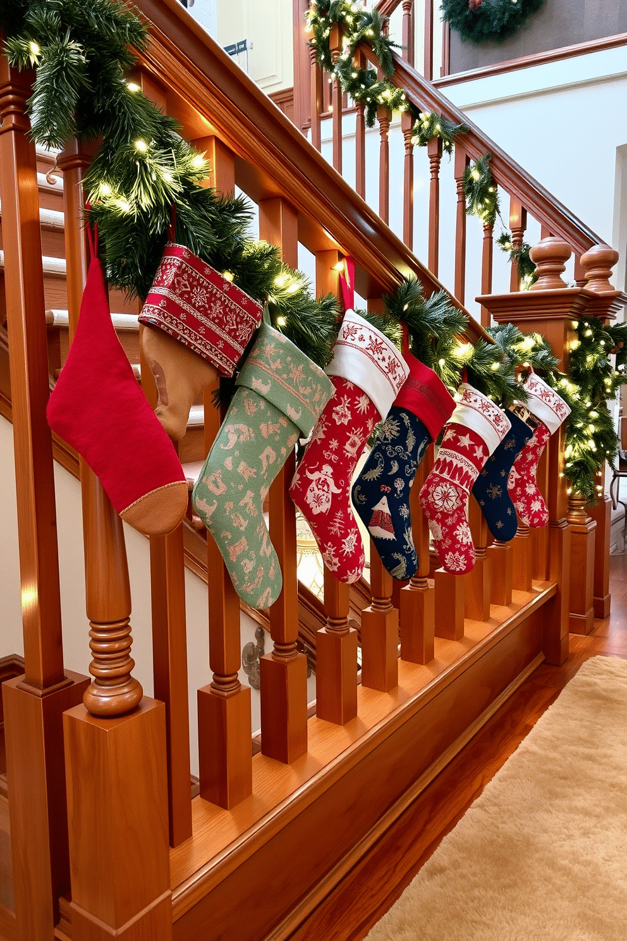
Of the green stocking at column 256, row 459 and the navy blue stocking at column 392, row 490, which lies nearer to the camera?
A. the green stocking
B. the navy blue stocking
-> A.
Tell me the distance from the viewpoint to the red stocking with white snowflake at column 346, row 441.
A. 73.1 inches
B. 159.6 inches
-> A.
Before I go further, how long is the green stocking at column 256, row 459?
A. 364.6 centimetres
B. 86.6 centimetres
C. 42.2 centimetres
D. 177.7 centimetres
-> C.
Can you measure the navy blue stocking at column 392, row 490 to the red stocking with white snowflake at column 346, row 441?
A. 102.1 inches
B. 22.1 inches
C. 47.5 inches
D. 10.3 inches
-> D.
